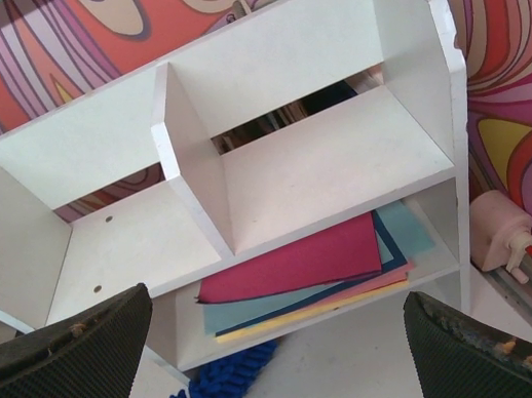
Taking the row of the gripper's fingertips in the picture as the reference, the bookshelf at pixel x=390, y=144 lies above it.
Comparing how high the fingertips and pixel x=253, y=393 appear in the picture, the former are higher.
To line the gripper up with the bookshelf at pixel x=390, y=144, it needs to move 0.093 m right.
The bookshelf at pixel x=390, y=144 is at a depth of 0.347 m.
